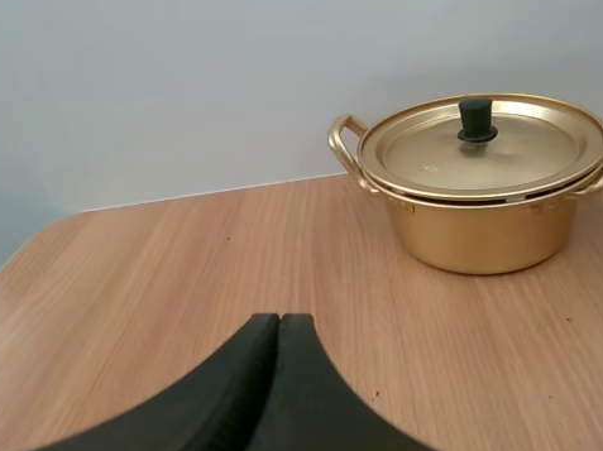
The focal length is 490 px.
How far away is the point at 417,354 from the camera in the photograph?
0.280 m

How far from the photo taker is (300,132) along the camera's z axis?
47.5cm

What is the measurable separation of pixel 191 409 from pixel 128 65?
44.1cm

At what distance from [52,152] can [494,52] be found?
0.437 meters

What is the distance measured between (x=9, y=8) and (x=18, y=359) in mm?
296

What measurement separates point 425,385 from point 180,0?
36.1 centimetres

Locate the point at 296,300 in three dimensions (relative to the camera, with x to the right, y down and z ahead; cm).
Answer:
(-0.3, 5.2, 34.5)

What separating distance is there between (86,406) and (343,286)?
17.6 cm

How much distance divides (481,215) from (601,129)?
4.21 inches

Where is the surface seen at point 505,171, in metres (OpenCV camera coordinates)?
(0.124, -0.033, 0.290)

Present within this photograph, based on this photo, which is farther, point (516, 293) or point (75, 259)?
point (75, 259)

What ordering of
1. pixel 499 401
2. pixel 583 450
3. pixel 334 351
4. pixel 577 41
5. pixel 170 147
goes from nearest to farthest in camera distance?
pixel 583 450 → pixel 499 401 → pixel 334 351 → pixel 577 41 → pixel 170 147

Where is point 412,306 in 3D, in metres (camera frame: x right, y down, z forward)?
(0.072, 0.052, 0.315)

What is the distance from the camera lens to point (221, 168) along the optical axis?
504 millimetres

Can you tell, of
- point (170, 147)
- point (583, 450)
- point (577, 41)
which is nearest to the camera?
point (583, 450)

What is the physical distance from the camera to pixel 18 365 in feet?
1.145

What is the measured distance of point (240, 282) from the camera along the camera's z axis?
0.377 m

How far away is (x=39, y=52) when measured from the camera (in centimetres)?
45.1

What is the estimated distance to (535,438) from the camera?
223 millimetres

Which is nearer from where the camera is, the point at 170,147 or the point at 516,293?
the point at 516,293

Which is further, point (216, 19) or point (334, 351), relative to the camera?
point (216, 19)

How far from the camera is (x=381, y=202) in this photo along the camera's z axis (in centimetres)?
43.1

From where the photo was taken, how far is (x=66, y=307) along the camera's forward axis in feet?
1.302
